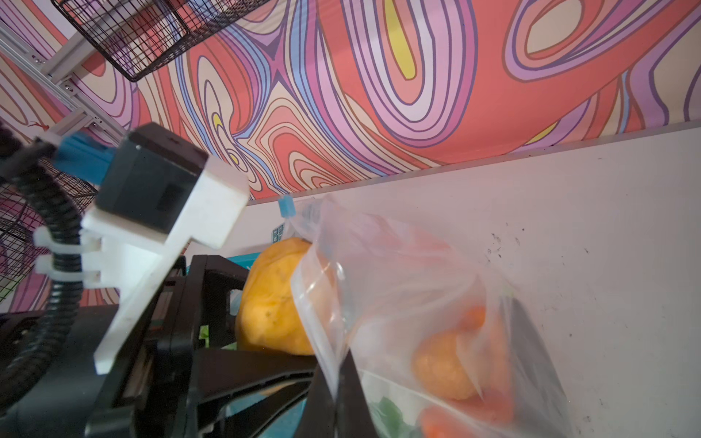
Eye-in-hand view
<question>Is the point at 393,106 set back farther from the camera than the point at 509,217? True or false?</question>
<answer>True.</answer>
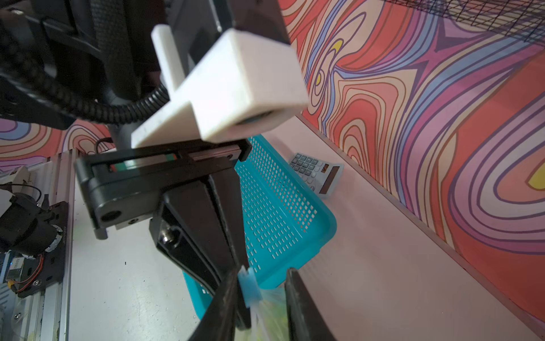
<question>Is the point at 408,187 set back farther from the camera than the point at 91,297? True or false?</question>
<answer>True.</answer>
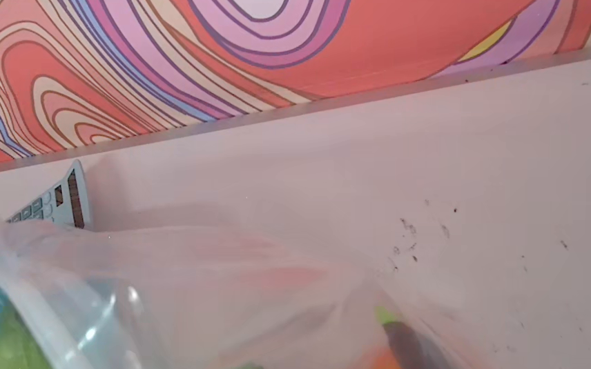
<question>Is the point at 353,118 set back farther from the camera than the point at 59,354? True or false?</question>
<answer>True.</answer>
